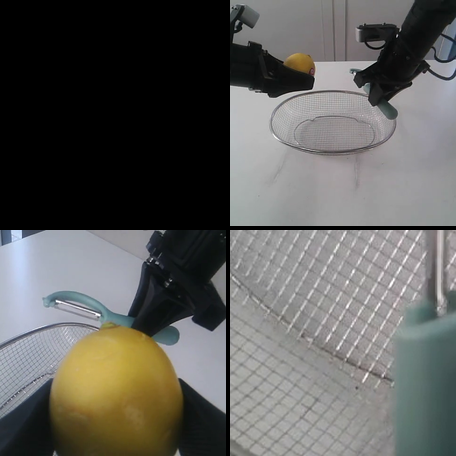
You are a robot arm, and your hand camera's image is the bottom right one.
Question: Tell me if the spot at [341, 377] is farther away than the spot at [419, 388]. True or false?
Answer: true

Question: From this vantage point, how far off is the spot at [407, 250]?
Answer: about 27.3 cm

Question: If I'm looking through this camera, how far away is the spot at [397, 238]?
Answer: about 27.4 cm

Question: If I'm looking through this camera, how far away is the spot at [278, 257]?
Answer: about 29.3 cm

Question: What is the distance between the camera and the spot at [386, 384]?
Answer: about 28.0 cm

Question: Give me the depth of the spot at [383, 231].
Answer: about 27.6 cm

